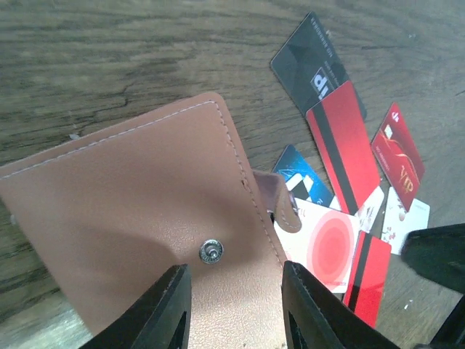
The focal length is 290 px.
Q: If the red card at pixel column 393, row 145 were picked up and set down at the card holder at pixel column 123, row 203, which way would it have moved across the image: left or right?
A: Left.
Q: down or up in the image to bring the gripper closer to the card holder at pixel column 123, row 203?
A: Up.
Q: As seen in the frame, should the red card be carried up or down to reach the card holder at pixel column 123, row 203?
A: Down.
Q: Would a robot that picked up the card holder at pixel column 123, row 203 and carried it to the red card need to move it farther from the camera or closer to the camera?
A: Farther.
